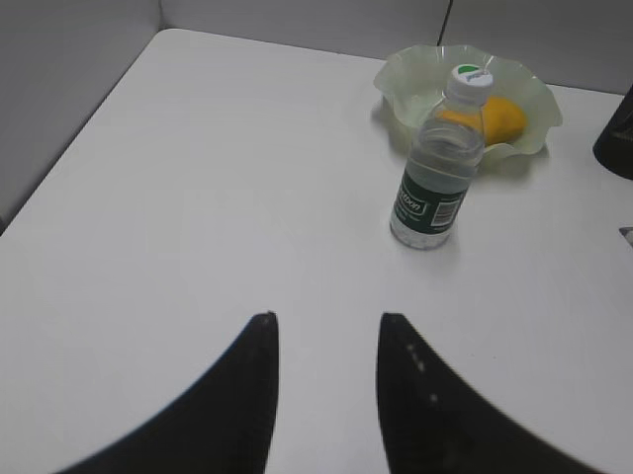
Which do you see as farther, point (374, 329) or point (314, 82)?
point (314, 82)

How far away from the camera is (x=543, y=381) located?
384mm

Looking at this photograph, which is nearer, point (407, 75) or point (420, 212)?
point (420, 212)

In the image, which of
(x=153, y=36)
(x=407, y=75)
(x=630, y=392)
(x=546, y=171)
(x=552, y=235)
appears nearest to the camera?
(x=630, y=392)

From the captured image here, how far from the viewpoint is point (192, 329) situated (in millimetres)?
387

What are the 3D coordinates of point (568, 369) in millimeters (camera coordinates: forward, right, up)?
(392, 201, -120)

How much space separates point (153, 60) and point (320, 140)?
0.261m

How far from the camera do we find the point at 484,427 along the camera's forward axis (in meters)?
0.072

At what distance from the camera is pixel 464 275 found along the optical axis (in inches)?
17.63

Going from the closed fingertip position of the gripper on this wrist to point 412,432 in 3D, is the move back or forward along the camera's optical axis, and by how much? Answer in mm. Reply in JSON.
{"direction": "back", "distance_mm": 37}

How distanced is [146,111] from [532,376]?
0.481m

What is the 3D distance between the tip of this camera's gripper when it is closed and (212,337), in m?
0.282

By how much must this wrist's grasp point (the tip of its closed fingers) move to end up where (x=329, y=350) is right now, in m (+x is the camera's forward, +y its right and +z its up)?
(0.265, 0.008, -0.068)

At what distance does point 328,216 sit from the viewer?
48.2cm

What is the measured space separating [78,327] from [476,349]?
1.033 feet

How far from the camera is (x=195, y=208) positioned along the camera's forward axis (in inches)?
18.62

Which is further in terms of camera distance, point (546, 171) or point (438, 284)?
point (546, 171)

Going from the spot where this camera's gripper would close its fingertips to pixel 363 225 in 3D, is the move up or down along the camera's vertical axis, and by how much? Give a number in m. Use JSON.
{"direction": "up", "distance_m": 0.029}

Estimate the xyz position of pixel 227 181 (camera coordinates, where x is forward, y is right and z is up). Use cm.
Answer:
(50.3, -9.1, 4.0)

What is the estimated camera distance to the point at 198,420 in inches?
2.90

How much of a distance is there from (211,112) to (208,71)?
89 millimetres

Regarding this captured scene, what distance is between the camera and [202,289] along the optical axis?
0.412 metres

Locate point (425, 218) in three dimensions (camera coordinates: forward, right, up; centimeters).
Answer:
(42.5, 9.6, 0.1)

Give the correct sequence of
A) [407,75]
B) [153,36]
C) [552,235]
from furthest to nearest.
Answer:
[153,36], [407,75], [552,235]

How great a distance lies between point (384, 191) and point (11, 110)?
0.353 metres

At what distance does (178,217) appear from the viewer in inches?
18.25
